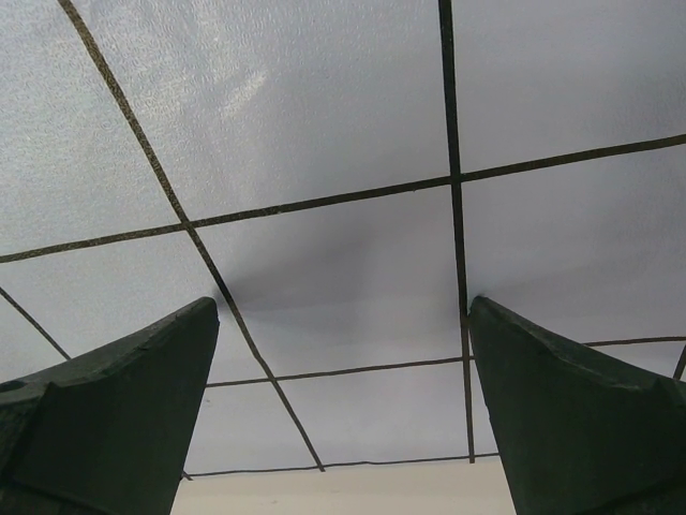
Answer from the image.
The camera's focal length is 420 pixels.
- Is the point at (41, 161) nearer to the point the photo was taken from than the point at (286, 473)?
- Yes.
- From this vantage point, how far off is the point at (651, 420)? Answer in a sentence.
- I'd say 6.1 cm.
- Quick one: depth of the point at (392, 366)? Tell me briefly.
- Roughly 18.2 cm.
